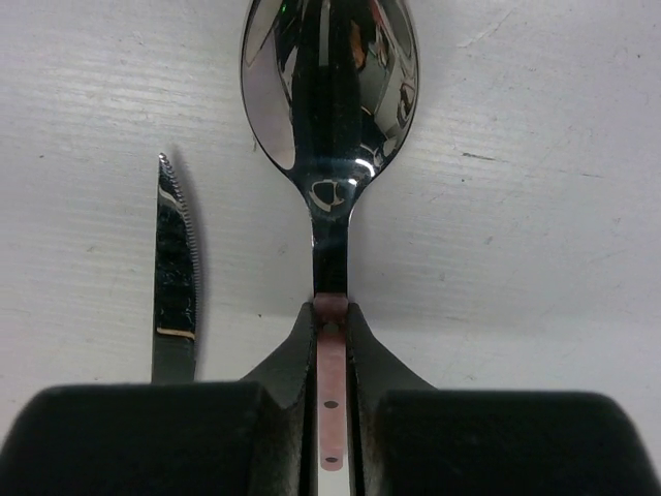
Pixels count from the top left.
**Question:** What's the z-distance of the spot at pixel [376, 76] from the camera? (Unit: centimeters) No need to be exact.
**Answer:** about 10 cm

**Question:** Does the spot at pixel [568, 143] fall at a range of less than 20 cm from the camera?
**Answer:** yes

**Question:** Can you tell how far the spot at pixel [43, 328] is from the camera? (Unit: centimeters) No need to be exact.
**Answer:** about 16 cm

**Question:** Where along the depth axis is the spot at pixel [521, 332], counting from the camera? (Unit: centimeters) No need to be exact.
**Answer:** about 15 cm

